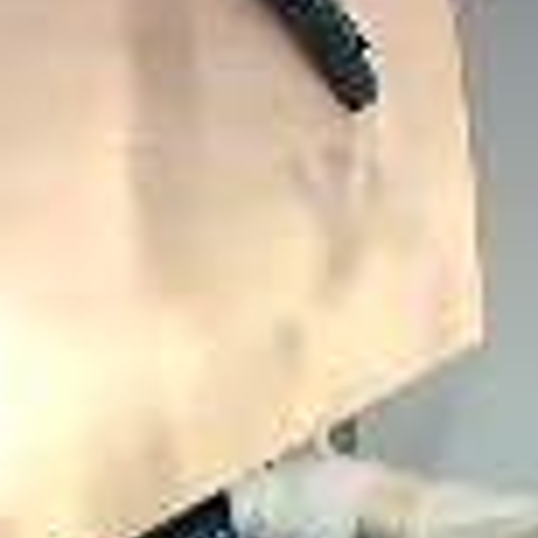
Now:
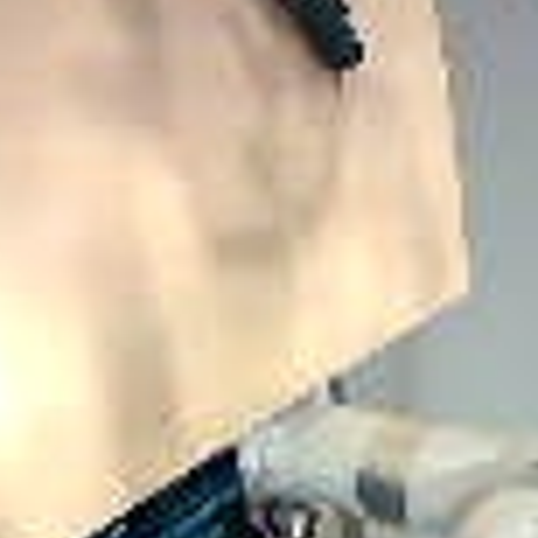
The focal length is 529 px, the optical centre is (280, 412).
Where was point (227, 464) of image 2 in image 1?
[219, 508]
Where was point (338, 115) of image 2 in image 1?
[349, 159]
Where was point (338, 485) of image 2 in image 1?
[336, 535]
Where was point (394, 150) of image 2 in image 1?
[406, 199]
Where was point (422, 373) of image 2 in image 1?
[431, 422]
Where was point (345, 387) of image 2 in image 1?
[353, 432]
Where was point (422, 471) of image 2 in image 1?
[423, 525]
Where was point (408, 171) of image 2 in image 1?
[420, 217]
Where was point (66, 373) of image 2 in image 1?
[49, 410]
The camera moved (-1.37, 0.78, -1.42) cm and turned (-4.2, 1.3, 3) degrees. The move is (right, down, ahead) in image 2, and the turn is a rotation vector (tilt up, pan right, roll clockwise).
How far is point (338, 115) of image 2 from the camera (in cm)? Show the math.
Same point in image 1: (349, 159)
Lens distortion: too large to triangulate
Estimated depth: about 46.1 cm
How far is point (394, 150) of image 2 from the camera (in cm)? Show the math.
Same point in image 1: (406, 199)
Lens distortion: too large to triangulate
Estimated depth: about 53.7 cm
